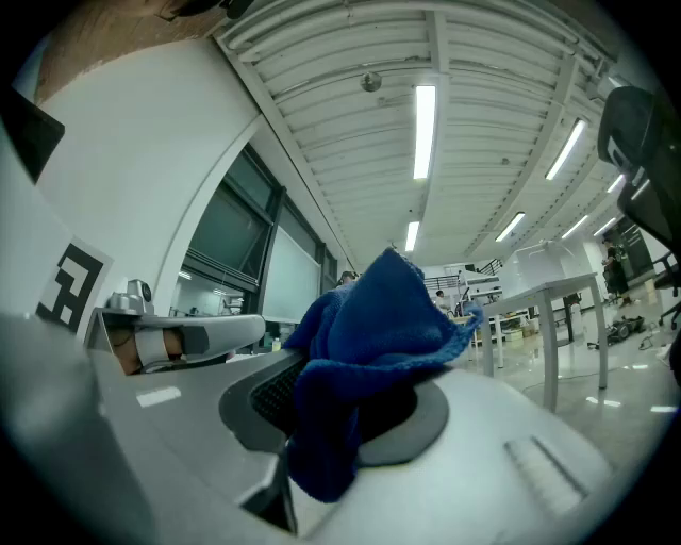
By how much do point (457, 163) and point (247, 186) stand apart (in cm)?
289.7

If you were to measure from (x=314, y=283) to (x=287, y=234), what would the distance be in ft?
3.595

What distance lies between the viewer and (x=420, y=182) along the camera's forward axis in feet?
7.311

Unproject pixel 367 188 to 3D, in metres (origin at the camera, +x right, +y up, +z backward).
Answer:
(0.483, 1.302, -2.442)

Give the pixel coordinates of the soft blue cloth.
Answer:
(367, 320)

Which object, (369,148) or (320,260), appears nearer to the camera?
(369,148)

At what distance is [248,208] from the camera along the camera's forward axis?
5.223 ft

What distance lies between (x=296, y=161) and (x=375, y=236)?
8.025ft

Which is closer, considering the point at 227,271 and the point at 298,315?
the point at 227,271

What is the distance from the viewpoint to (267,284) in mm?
1864

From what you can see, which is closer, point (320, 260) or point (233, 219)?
point (233, 219)

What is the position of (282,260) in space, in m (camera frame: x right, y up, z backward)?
(-0.779, 0.121, -2.193)

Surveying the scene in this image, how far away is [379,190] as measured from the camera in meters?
2.449

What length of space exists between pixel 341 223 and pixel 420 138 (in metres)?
2.163

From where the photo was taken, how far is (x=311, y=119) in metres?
1.451

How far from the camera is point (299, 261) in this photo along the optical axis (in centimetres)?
261.1

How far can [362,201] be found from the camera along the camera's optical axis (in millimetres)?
2710

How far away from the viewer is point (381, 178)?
7.312 ft
